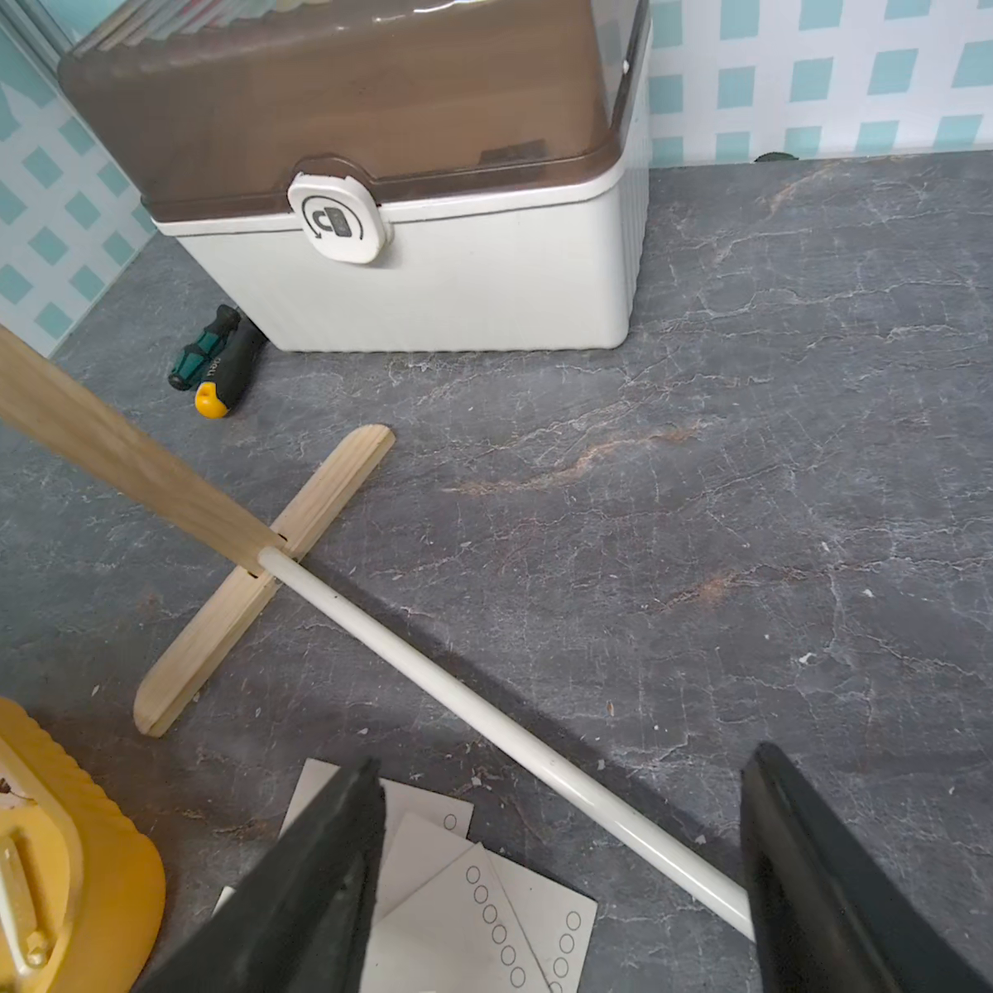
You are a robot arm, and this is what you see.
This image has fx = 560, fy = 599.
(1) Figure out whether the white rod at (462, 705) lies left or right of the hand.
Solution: left
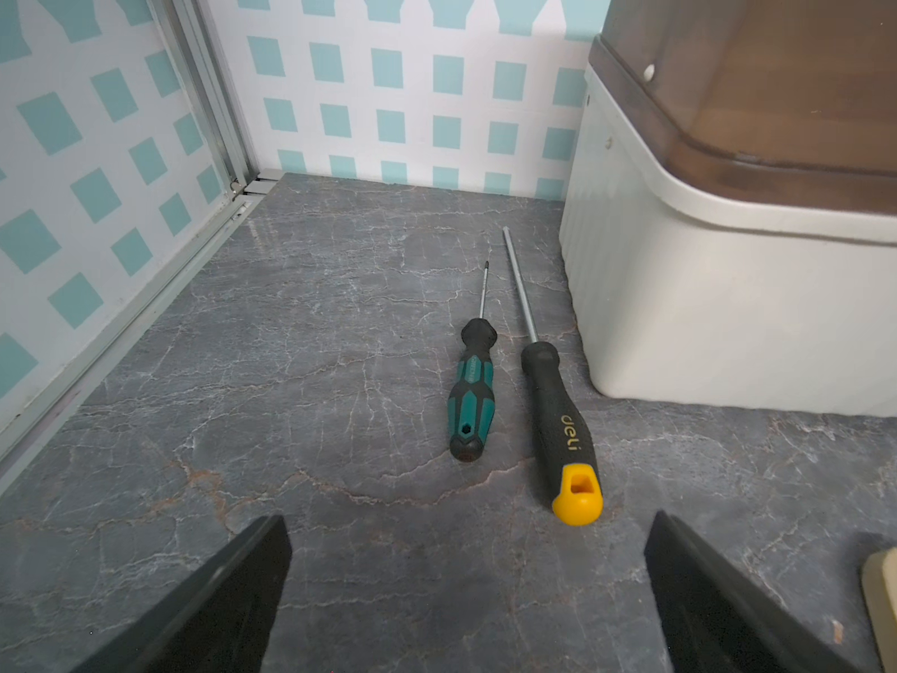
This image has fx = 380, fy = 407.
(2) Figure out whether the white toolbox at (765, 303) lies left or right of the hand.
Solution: right
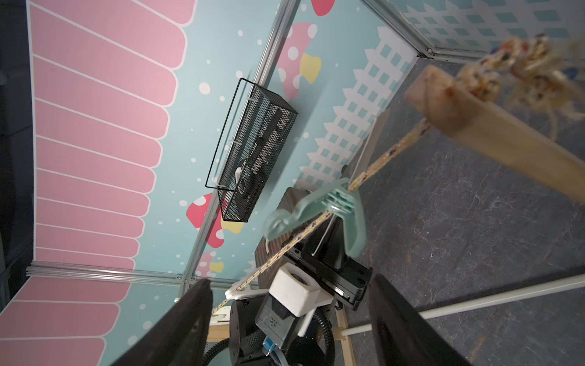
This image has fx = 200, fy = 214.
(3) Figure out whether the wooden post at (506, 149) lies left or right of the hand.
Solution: right
